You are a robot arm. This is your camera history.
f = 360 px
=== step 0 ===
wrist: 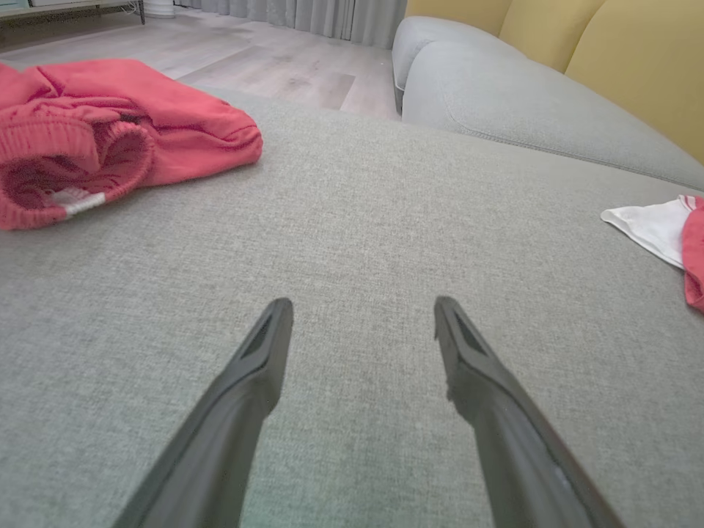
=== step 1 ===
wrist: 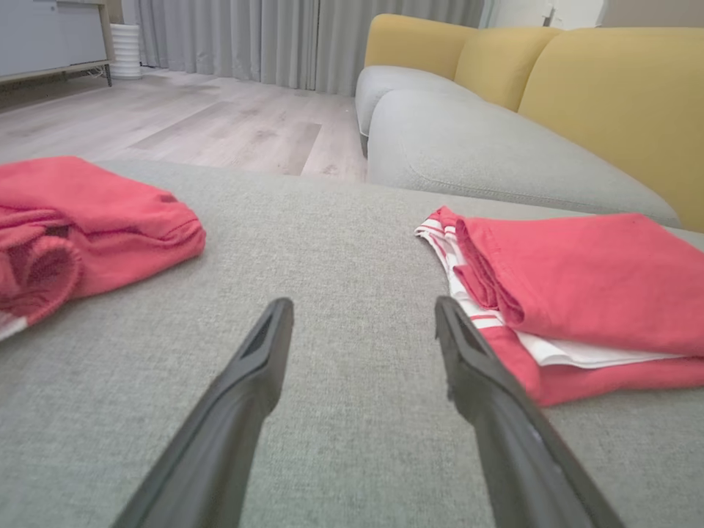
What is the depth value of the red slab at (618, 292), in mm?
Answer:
206 millimeters.
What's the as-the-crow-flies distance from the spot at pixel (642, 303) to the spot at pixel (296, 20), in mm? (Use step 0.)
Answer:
3748 millimeters.
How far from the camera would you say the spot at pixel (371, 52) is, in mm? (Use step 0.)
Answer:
2968 millimeters.
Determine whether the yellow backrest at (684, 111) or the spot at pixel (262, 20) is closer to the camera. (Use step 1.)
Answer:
The yellow backrest at (684, 111).
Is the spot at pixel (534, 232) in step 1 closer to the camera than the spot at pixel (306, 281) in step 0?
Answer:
Nope.
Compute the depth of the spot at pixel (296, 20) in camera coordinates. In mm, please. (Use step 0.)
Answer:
3201 millimeters.
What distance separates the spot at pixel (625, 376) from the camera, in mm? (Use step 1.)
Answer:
181 millimeters.
